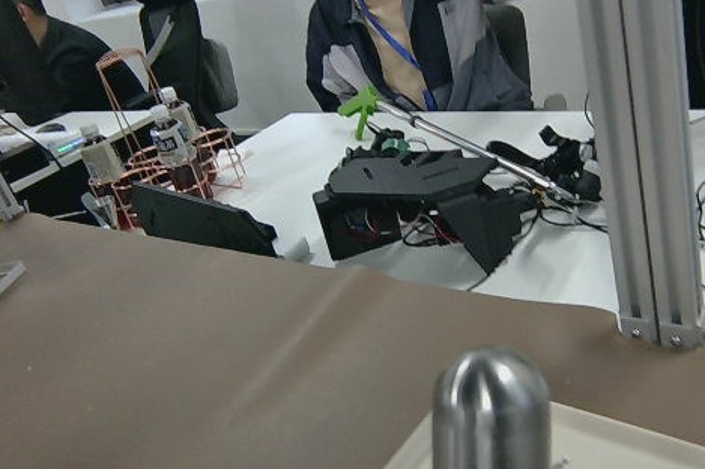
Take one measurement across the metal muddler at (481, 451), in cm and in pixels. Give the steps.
True size ≈ 2.1 cm
Opposite edges: (433, 451), (549, 451)
Apparent size = 549 - 433 = 116 px
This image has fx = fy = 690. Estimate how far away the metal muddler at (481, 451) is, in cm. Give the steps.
Depth = focal length × true size / apparent size = 690 × 2.1 / 116 = 12.5 cm
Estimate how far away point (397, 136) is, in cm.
108.6
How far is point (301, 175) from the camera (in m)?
1.285
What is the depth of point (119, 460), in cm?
60.2
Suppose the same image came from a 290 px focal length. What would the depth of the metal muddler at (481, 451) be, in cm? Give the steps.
Depth = focal length × true size / apparent size = 290 × 2.1 / 116 = 5.2 cm
